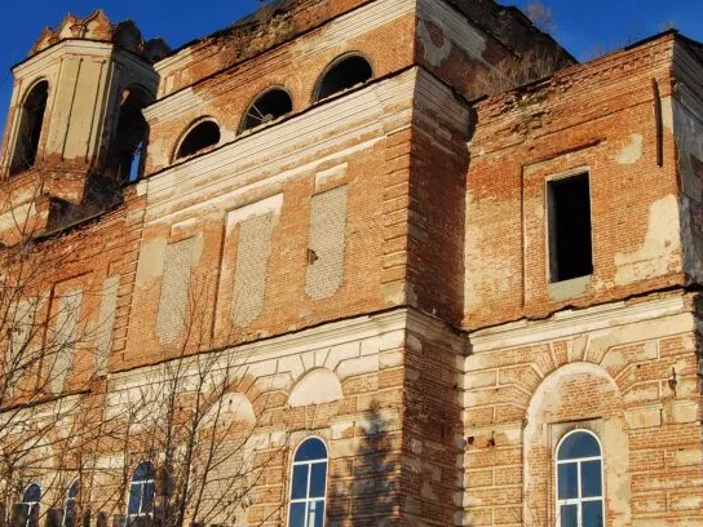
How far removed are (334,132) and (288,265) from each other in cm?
224

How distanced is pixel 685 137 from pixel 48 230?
14.1m

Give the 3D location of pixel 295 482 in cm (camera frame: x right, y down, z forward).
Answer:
(-81, 314, 1522)

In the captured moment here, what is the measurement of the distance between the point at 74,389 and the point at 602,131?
10.8m

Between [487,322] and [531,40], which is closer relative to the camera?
[487,322]

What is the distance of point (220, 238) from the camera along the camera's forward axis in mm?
17886

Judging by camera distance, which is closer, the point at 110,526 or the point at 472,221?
the point at 110,526

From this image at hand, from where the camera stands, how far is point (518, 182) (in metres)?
15.8

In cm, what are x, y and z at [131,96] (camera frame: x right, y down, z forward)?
(-558, -423, 2648)

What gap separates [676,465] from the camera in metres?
12.7

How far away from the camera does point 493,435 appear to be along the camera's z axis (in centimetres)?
1455

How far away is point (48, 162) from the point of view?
2475cm

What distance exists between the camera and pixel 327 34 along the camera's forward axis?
58.0ft

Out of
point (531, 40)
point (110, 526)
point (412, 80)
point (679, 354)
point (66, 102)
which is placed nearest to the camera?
point (110, 526)

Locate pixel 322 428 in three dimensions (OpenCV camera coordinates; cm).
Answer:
(-41, 234, 1505)

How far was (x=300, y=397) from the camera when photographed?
15483 mm

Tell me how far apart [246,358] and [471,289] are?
365 cm

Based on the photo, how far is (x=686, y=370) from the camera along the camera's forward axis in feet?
42.6

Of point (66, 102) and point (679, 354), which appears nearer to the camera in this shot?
point (679, 354)

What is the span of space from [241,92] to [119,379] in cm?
550

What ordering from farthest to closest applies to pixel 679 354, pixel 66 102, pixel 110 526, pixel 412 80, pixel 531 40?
pixel 66 102 → pixel 531 40 → pixel 412 80 → pixel 679 354 → pixel 110 526

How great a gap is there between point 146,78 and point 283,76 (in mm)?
9258

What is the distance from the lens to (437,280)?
50.3 ft
